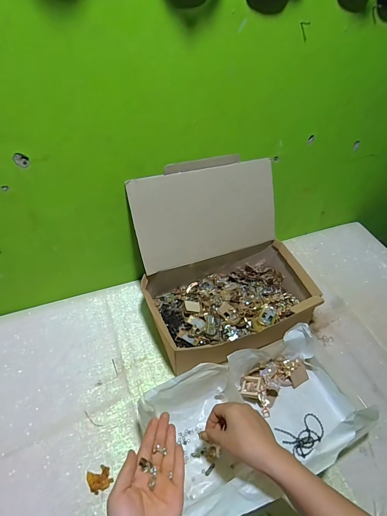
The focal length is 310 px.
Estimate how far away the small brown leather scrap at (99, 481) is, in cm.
47.7
